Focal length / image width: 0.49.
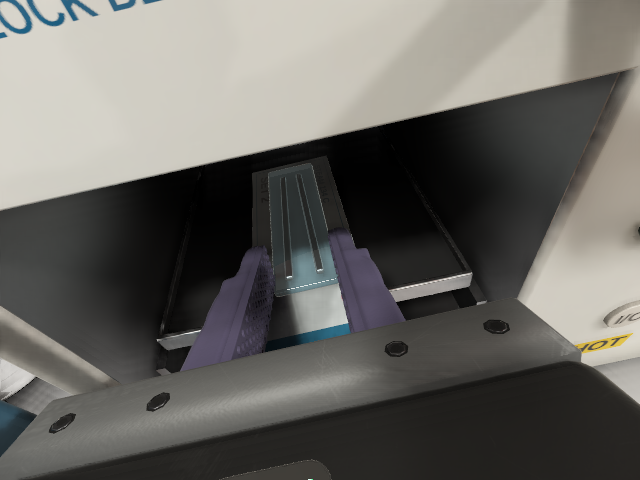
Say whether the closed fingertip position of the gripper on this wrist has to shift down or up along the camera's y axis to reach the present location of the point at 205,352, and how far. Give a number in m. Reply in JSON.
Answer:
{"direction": "down", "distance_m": 0.024}

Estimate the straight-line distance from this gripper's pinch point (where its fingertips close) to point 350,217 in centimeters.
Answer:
8.6

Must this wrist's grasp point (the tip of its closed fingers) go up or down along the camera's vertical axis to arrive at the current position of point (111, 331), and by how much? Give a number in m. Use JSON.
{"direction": "down", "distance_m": 0.039}

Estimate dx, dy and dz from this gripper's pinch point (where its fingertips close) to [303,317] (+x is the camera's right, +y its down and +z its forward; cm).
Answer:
(0.2, 3.1, -1.5)

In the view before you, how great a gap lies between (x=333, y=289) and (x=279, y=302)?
0.03 metres

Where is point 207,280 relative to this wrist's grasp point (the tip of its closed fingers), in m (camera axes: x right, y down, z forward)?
(-0.071, 0.020, 0.052)

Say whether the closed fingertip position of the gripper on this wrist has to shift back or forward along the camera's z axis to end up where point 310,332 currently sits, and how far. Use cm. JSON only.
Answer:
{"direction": "back", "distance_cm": 2.2}

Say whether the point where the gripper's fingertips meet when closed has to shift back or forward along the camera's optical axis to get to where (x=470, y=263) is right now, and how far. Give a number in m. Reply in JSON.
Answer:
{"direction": "forward", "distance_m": 0.025}

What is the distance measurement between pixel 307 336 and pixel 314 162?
159mm

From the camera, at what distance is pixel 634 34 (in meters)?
0.08

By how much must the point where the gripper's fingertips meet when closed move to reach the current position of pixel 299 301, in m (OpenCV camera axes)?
(0.000, 0.024, -0.008)

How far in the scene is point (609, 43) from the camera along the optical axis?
0.08m

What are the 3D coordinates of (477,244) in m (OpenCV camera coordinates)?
(0.094, 0.003, 0.195)

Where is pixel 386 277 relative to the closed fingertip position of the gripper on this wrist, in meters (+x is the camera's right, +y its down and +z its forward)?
(0.054, 0.015, 0.027)

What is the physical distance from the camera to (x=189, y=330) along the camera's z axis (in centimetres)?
19.8

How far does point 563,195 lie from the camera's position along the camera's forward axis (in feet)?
0.39

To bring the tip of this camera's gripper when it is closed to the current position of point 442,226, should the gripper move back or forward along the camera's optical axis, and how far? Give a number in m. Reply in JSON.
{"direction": "forward", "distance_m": 0.042}

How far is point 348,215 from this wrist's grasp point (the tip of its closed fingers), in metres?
0.09

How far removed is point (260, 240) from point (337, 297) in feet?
0.24

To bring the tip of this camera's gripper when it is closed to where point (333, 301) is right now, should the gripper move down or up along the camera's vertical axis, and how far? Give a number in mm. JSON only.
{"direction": "down", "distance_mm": 24}
